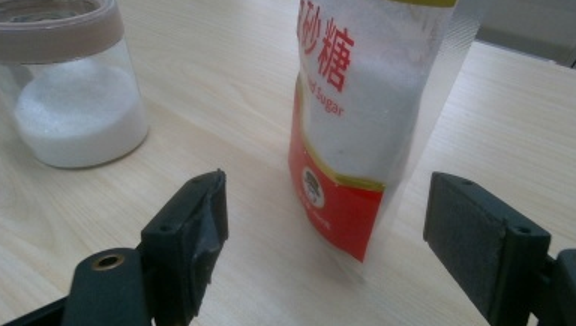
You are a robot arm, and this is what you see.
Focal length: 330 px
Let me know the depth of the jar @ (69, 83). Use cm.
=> 18.8 cm
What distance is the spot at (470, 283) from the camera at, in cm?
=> 7.7 cm
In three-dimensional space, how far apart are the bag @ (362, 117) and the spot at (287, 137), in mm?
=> 143 mm
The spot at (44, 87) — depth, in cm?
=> 18.4 cm
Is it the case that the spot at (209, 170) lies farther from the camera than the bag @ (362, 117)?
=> yes
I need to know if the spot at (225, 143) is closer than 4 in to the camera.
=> no
